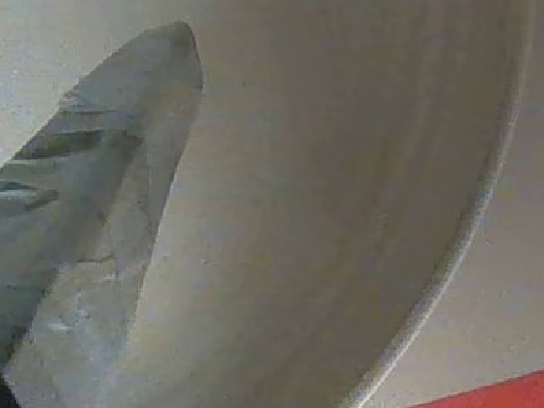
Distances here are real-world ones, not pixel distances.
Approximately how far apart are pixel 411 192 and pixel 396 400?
0.118 feet

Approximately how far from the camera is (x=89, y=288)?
0.094 meters

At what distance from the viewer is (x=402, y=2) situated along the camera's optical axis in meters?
0.165

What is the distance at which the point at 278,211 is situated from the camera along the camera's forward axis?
16.4 cm

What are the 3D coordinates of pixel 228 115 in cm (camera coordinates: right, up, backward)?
(-0.8, 1.7, -16.9)

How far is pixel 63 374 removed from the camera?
0.296ft

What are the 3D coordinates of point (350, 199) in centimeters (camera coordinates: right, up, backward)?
(1.4, 0.1, -16.1)

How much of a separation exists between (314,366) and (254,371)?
0.043ft

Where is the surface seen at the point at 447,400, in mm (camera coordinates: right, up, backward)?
(31, -34, -155)

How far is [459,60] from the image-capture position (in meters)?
0.157

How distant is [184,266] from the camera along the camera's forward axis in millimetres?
164

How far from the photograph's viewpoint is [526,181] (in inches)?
6.28

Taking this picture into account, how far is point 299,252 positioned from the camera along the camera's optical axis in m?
0.161

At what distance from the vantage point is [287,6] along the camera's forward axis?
0.172 metres
